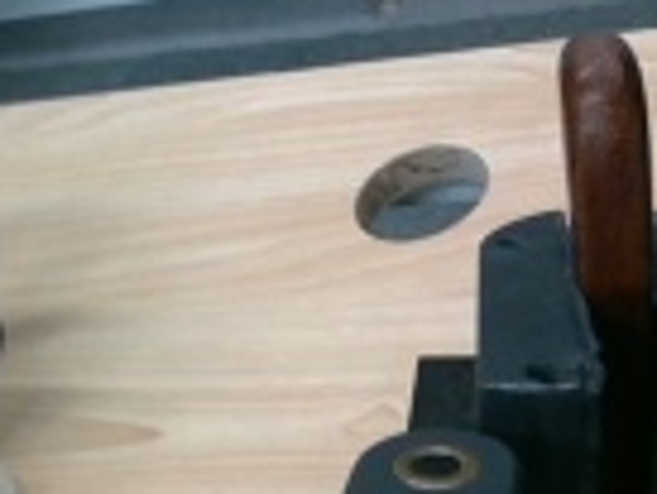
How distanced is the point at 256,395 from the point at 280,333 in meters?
0.03

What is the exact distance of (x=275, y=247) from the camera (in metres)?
0.38

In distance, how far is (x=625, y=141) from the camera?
0.285 ft

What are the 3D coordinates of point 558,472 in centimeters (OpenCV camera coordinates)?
(1.7, 1.7, 7.6)

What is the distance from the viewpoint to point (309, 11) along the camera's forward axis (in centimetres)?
169.1

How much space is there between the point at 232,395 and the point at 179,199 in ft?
0.37

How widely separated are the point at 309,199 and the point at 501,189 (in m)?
0.07

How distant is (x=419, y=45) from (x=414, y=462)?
1.50 m

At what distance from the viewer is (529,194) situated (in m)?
0.35

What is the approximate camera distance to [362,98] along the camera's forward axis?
426 mm

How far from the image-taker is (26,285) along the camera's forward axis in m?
0.42

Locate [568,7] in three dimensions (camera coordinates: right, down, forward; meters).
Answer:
(0.347, -0.346, 1.463)

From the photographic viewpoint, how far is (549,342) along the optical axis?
3.21 inches

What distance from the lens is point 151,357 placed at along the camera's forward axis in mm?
362

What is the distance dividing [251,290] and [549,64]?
0.467ft

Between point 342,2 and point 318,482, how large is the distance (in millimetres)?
1438

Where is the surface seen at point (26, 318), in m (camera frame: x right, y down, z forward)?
(-0.106, 0.026, 0.403)

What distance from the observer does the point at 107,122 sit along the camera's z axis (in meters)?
0.48
